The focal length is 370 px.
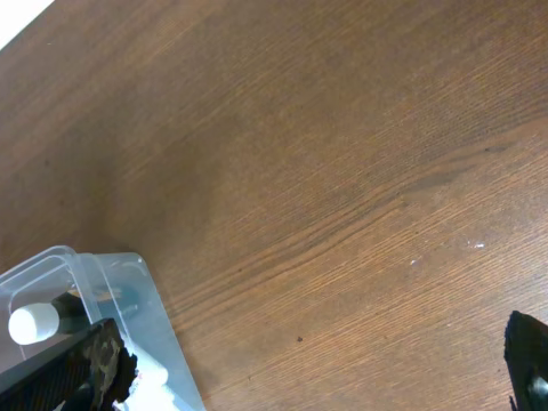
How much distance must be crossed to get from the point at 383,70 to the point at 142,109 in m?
0.258

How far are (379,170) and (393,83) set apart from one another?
7.9 centimetres

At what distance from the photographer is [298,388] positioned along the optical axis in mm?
350

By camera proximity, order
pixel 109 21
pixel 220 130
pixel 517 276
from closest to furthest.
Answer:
1. pixel 517 276
2. pixel 220 130
3. pixel 109 21

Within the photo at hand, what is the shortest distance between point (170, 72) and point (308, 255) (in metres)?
0.244

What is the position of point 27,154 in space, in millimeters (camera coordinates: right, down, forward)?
(-298, -62, 468)

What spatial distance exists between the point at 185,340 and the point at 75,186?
0.717ft

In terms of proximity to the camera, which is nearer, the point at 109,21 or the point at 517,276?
the point at 517,276

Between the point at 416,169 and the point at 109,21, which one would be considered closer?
the point at 416,169

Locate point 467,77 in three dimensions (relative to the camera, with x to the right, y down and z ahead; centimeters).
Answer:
(16.7, -11.1, 30.7)

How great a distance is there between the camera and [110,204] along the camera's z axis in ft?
1.397

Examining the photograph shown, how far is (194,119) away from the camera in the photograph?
1.290 feet

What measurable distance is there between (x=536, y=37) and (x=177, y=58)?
339mm

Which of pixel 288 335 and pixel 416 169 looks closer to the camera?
pixel 416 169

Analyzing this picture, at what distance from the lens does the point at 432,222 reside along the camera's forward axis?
313 mm

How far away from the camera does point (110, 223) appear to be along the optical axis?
1.394 ft

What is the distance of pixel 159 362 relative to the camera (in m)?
0.358

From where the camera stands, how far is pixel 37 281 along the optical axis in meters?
0.351

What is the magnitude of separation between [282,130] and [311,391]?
24.9 cm

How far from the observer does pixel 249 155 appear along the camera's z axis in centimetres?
37.1

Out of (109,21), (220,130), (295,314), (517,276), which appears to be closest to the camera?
(517,276)

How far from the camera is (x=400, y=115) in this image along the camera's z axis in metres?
0.324

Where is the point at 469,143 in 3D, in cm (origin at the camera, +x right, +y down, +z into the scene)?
(16.7, -5.3, 30.5)
